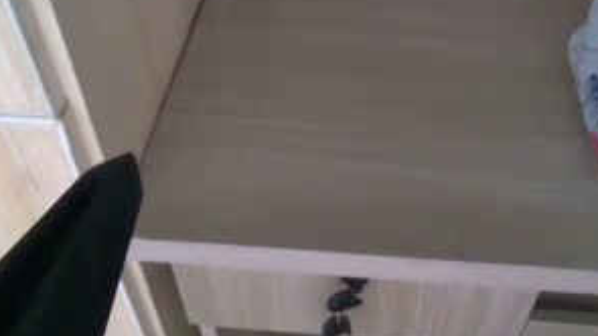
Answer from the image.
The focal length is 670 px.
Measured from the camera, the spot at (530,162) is 20 inches away.
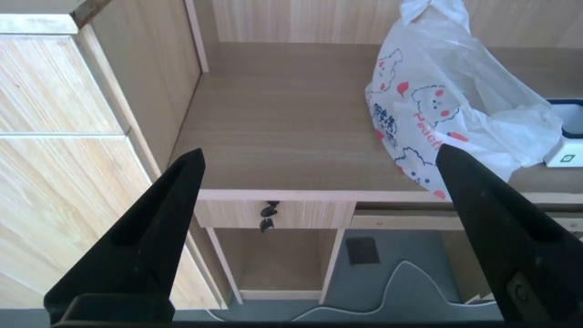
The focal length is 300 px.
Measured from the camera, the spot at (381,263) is 43 inches away.
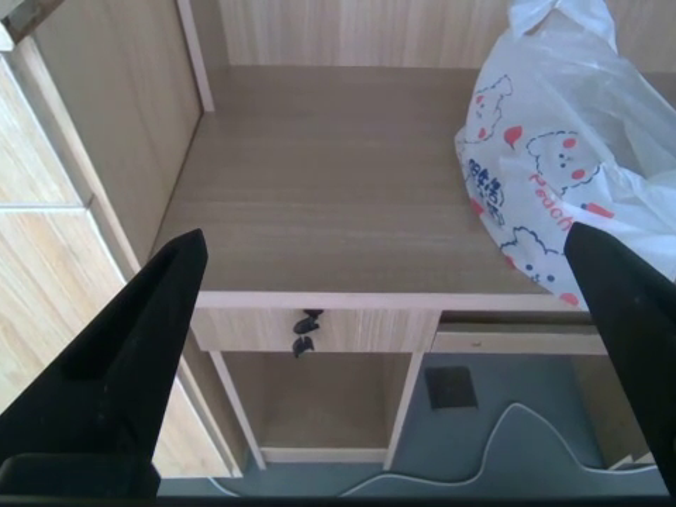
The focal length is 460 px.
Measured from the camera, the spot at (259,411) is 35 inches away.
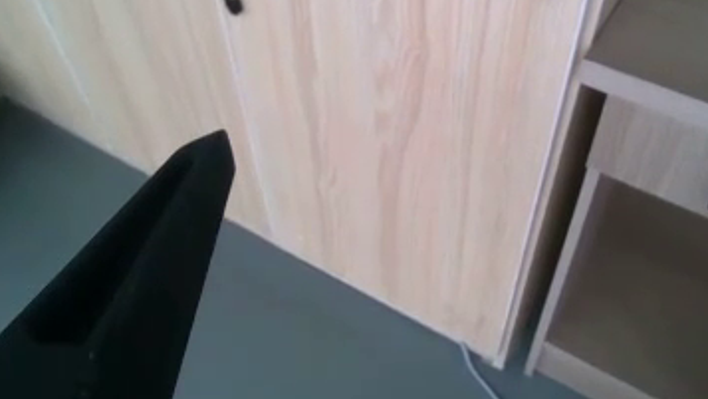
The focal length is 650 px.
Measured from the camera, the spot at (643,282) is 41 inches away.
